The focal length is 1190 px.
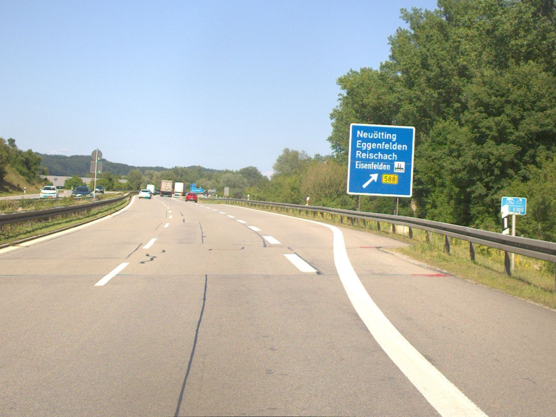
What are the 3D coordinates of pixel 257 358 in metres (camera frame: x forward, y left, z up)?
(10.95, 0.19, -1.37)

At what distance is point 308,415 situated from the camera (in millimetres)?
8156

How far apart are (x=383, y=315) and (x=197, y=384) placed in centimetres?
566

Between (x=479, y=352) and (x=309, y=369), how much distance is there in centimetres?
198

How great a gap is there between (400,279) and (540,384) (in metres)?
10.8

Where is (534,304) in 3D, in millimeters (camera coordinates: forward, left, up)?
(16179, -3465, -1293)

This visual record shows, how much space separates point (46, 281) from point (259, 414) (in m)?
12.2

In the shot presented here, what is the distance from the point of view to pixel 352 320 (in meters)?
14.0

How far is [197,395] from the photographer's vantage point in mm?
8977

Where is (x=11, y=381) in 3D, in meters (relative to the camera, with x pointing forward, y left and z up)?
(9.61, 2.16, -1.39)

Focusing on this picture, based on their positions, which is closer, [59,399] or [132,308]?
[59,399]

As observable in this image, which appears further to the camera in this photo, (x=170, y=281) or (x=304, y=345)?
(x=170, y=281)

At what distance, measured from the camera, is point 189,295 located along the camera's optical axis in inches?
685

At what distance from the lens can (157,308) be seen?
15559 millimetres

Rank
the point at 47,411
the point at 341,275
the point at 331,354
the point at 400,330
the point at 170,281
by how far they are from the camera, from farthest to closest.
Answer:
1. the point at 341,275
2. the point at 170,281
3. the point at 400,330
4. the point at 331,354
5. the point at 47,411

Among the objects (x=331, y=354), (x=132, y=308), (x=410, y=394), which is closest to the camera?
(x=410, y=394)

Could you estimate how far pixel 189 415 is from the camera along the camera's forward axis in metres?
8.08

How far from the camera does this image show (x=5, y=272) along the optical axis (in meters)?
22.0

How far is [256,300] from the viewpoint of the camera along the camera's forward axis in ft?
54.5

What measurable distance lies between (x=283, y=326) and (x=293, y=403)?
4886 mm

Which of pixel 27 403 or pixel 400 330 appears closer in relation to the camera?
pixel 27 403

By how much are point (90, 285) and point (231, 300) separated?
3238 mm

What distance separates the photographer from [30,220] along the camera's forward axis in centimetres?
4186
